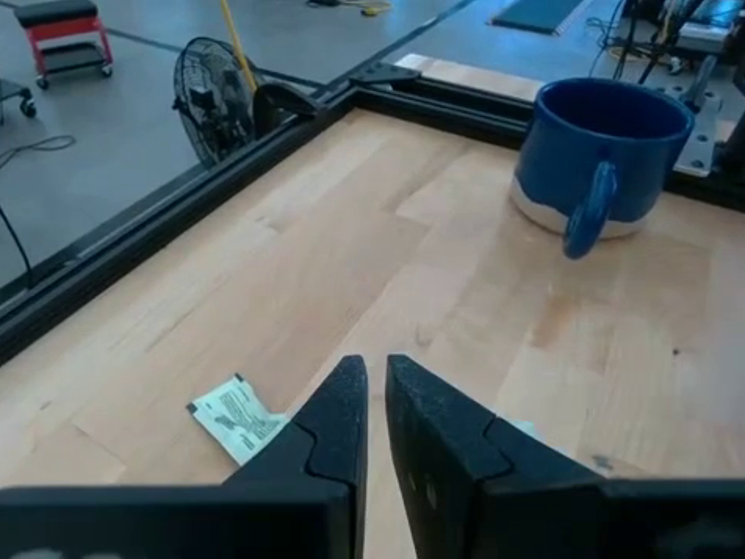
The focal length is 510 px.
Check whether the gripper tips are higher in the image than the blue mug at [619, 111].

no

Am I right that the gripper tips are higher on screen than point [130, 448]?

yes

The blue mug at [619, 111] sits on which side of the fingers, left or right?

right

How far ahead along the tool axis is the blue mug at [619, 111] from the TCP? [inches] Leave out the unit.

12.3

